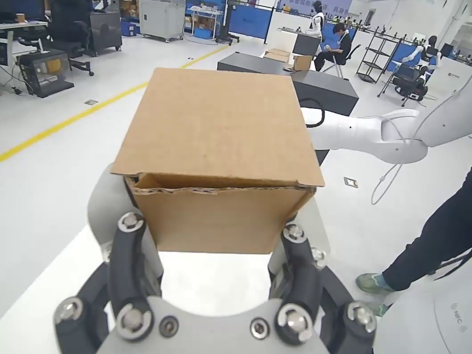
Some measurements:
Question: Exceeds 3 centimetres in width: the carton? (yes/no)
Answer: yes

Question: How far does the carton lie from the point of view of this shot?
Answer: ~8.2 centimetres

